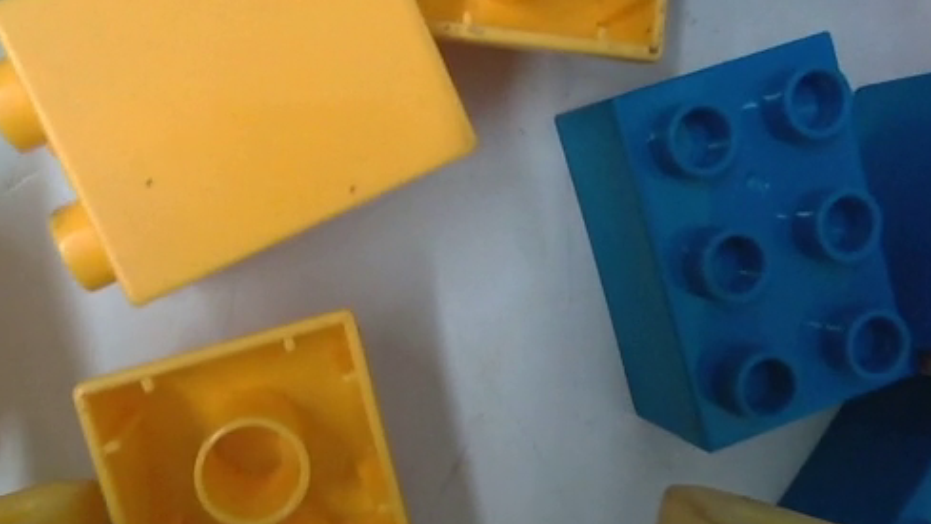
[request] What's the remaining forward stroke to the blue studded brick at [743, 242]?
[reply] Around 17 mm.
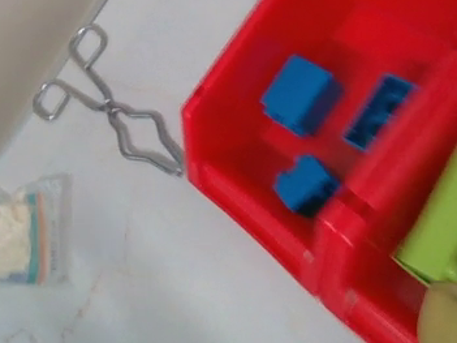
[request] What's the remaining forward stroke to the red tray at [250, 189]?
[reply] Around 200 mm.
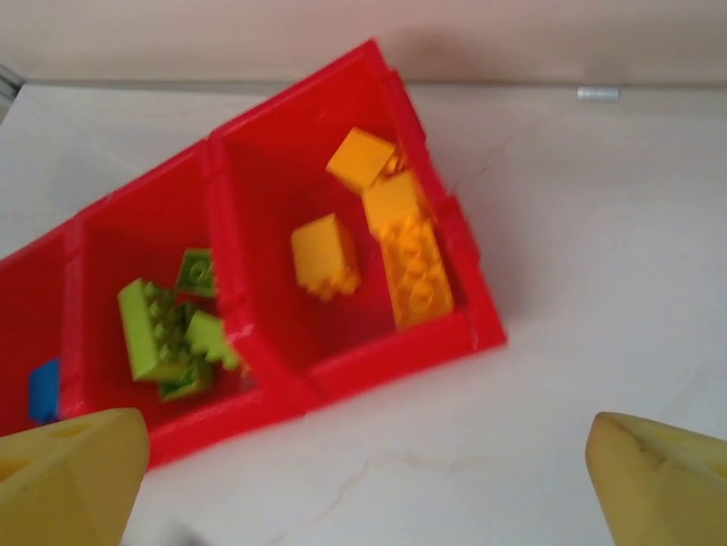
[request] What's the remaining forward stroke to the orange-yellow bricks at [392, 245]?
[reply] Around 178 mm.
